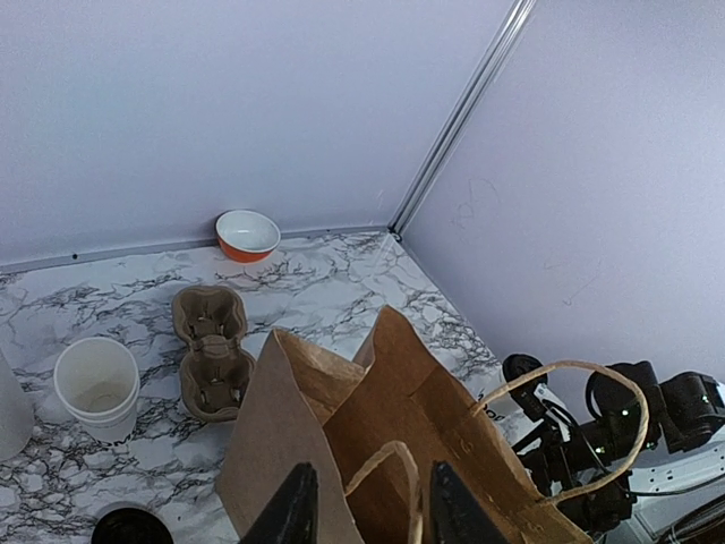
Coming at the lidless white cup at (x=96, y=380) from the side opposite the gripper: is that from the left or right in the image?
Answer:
Left.
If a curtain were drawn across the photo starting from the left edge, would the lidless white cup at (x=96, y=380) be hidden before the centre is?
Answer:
Yes.
